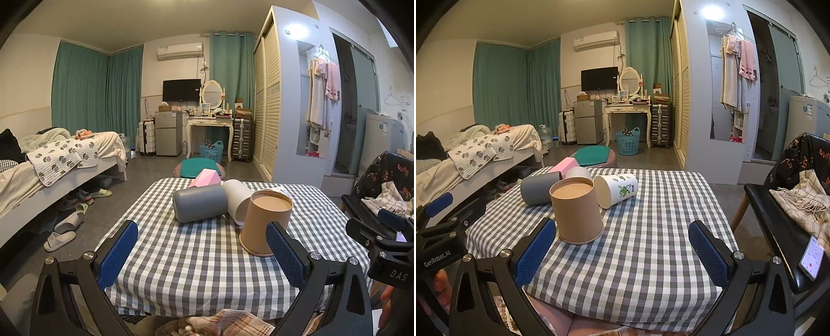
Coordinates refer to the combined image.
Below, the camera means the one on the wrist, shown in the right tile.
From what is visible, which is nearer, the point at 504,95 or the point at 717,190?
the point at 717,190

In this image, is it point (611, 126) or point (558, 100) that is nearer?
point (611, 126)

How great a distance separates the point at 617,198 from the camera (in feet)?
1.051

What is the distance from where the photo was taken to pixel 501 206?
0.329 m

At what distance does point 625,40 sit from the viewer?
2.196m

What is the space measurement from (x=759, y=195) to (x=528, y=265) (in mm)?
655

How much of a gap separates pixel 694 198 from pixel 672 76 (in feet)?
8.917

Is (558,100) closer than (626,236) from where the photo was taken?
No

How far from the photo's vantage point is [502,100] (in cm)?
228.2

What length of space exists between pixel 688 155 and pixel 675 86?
150.1 centimetres

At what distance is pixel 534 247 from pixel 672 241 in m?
0.224

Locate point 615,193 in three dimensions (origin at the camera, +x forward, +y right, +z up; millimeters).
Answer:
(311, -15, -40)

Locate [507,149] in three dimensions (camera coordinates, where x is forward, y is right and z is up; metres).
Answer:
(1.227, -1.098, 0.230)

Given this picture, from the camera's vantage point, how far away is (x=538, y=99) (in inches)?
120.95

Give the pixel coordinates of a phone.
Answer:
(811,257)

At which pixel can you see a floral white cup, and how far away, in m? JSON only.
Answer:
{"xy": [618, 190], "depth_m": 0.316}

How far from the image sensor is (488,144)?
992 millimetres

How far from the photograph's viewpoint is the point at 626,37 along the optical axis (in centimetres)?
214.0

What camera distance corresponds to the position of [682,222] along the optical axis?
27.9 cm
